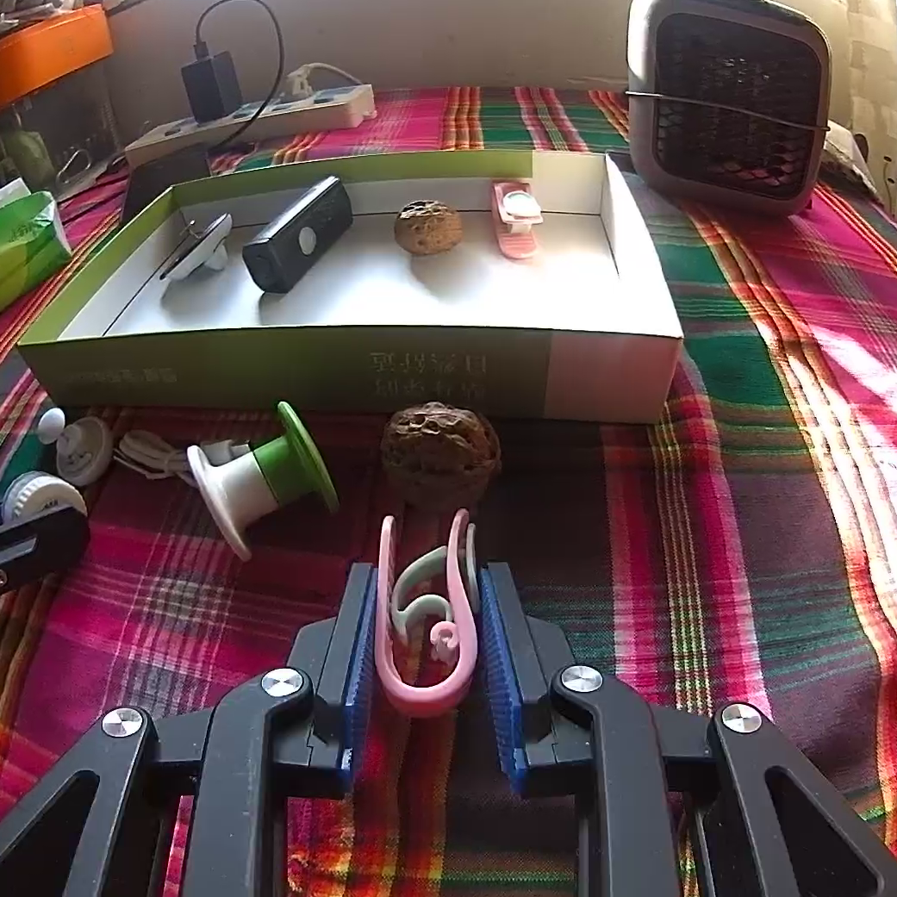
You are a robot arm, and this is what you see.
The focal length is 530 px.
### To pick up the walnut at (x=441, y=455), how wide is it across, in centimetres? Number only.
3.0

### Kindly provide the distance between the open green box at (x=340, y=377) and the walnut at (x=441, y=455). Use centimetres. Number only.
4.7

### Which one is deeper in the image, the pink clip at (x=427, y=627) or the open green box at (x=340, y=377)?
open green box

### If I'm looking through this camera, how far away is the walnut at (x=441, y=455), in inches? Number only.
5.0

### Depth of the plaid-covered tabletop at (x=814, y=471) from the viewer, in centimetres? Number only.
13.7

